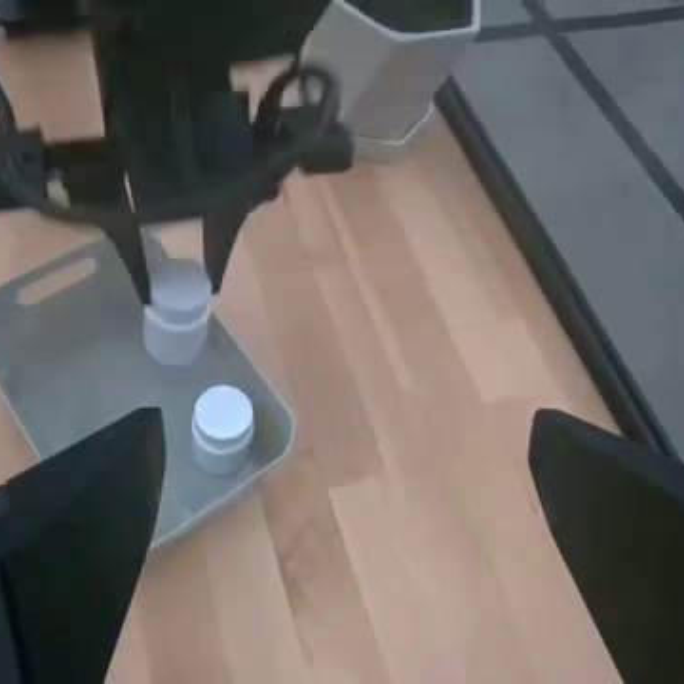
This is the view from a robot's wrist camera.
Say whether the held bottle located at (177, 312) is left of the gripper. Answer yes or no.

Yes

depth from camera for the held bottle located at (177, 312)
Give it in centimeters.

35.3 centimeters

